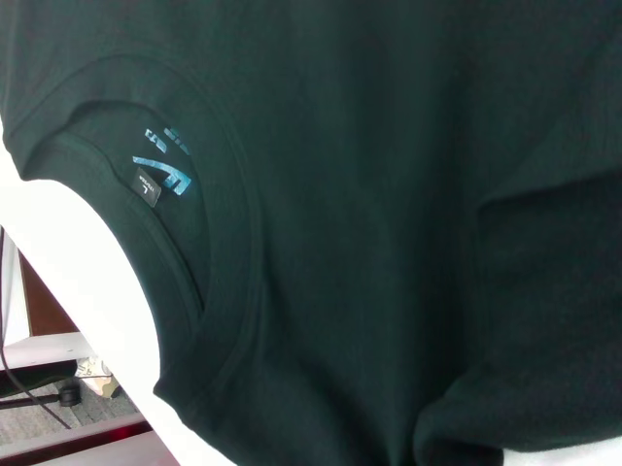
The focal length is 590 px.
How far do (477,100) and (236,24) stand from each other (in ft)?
0.389

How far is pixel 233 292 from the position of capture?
26.2 centimetres

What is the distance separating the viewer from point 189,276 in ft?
0.904

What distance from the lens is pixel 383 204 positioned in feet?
0.734

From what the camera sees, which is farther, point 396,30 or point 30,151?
point 30,151

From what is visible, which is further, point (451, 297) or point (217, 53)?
point (217, 53)

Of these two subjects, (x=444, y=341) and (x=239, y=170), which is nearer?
(x=444, y=341)

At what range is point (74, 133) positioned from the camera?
0.320 meters

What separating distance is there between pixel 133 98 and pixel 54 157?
6.4 centimetres

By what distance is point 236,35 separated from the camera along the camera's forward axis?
0.265 metres

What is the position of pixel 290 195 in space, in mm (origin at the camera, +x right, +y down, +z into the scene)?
(-11, -16, 247)

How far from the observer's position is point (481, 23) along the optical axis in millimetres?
207

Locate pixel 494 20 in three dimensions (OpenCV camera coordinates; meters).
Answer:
(0.061, -0.074, 0.205)

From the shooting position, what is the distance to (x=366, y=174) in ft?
0.750

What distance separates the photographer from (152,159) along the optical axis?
0.292 metres

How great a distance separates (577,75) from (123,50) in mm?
218

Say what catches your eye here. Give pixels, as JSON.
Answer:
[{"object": "cable", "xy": [29, 393]}]

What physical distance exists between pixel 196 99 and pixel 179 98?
0.012 meters
